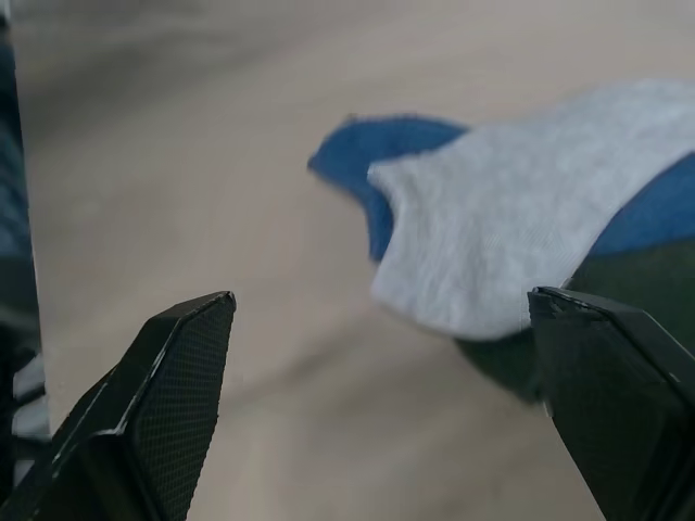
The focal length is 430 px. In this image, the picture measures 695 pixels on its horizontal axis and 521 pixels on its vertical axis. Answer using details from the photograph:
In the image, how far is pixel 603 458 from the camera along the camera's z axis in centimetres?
7.0

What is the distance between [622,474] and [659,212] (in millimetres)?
124

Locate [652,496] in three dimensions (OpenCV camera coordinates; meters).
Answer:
(0.045, 0.034, 0.061)

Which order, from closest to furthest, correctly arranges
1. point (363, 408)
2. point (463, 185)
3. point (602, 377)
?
point (602, 377)
point (363, 408)
point (463, 185)

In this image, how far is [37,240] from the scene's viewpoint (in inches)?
8.57

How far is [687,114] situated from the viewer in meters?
0.168

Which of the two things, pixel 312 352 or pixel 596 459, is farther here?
pixel 312 352

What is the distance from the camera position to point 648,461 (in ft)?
0.200

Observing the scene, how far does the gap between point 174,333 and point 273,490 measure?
0.068m

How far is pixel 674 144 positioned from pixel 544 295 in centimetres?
11.7

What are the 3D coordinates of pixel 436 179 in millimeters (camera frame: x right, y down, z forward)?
(39, -34, 176)

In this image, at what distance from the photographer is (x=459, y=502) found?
0.340ft

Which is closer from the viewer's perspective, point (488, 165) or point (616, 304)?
point (616, 304)

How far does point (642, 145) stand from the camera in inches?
6.34

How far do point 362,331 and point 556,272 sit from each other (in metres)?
0.072

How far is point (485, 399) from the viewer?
0.138m

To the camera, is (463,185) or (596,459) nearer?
(596,459)

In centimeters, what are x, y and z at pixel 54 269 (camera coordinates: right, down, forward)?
(-13.9, 0.4, 20.5)

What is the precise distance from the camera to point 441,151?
19.6 cm

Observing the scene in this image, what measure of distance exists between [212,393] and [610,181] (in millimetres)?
155

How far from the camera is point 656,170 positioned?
0.157m

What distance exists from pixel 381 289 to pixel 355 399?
39mm

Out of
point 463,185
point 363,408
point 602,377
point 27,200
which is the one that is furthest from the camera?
point 27,200
